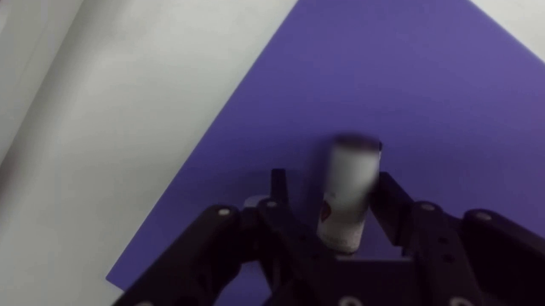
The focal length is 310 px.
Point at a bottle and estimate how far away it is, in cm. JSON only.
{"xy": [347, 204], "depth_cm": 16.4}
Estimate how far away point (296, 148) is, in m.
0.180
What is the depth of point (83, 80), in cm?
18.3
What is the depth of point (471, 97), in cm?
16.5
